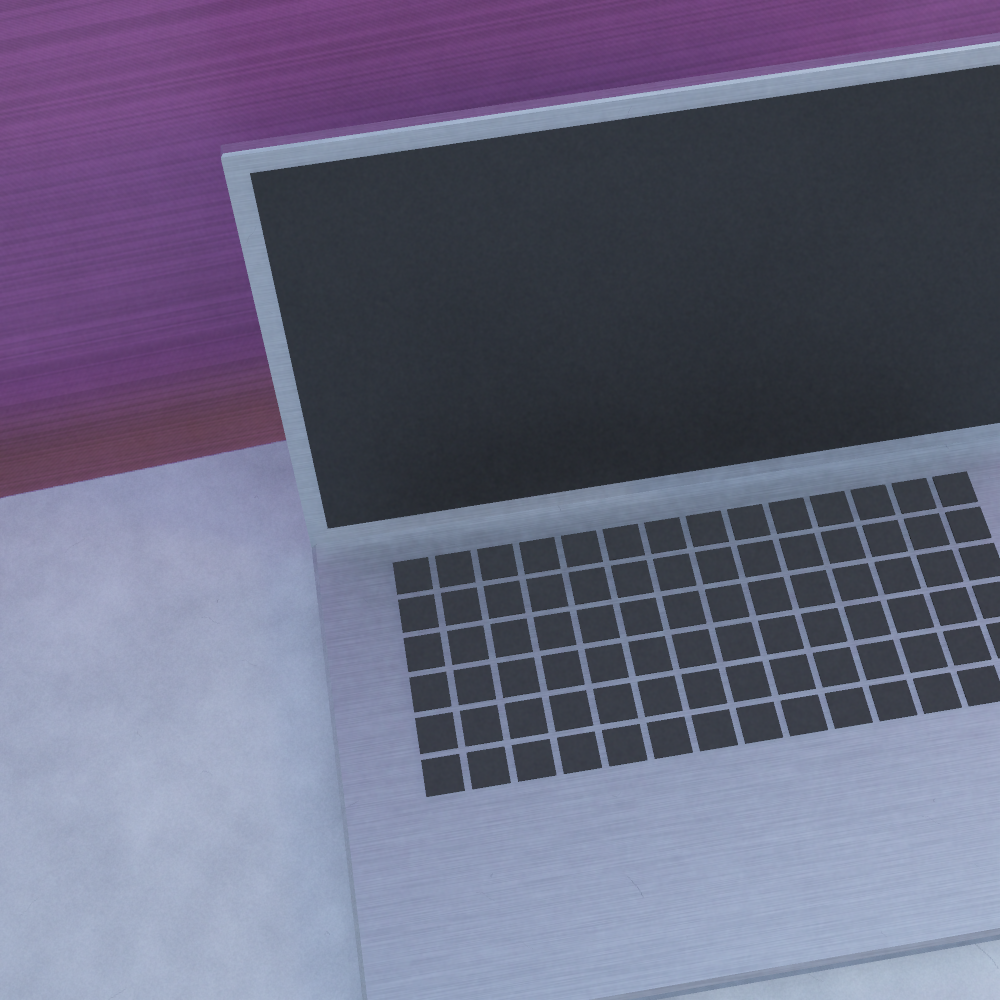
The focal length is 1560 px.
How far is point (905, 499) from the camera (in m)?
0.703
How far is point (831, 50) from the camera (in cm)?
66.2
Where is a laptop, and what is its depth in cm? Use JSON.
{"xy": [652, 519], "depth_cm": 70.4}
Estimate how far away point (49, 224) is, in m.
0.648
